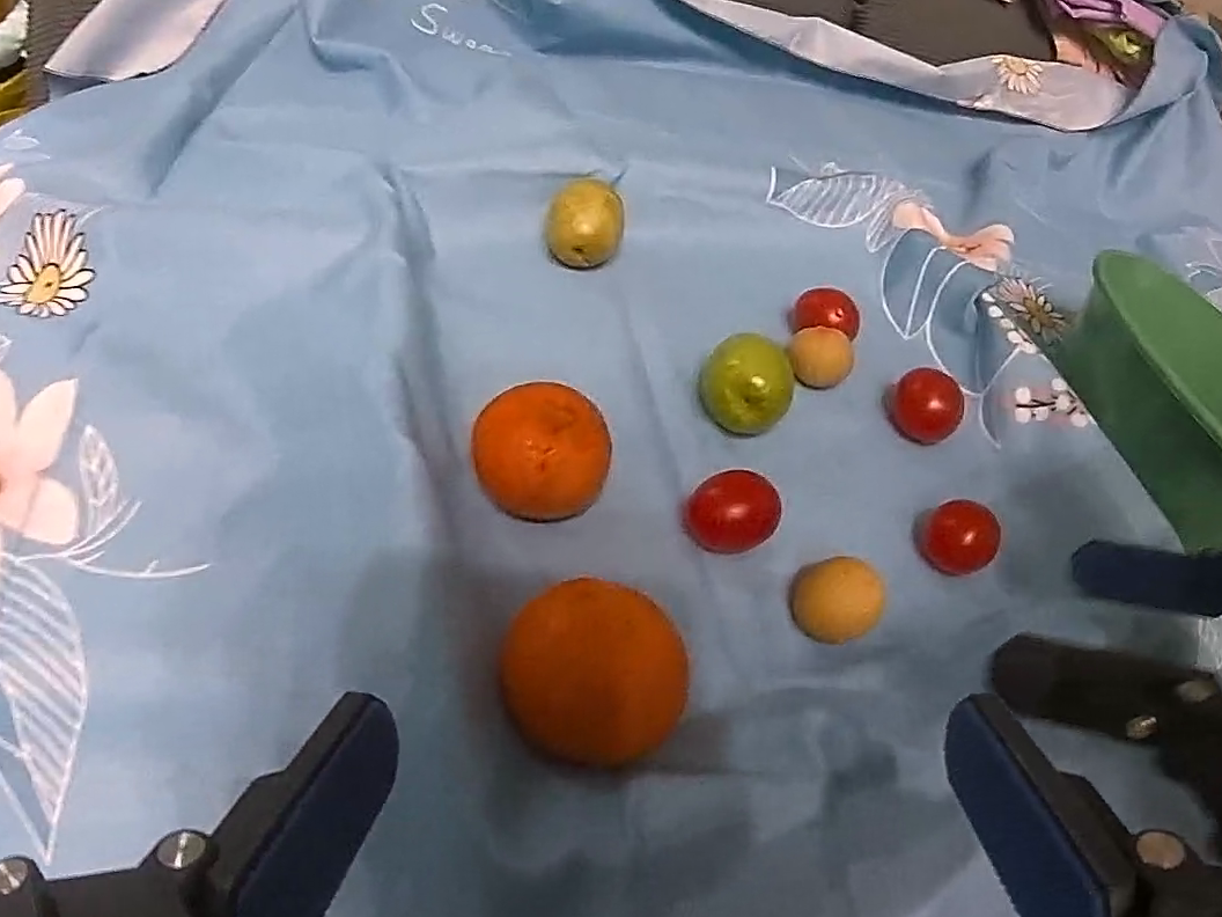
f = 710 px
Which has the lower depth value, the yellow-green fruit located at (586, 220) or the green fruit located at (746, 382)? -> The green fruit
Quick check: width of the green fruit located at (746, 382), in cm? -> About 3.3 centimetres
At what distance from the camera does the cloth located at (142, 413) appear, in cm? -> About 18.4 centimetres
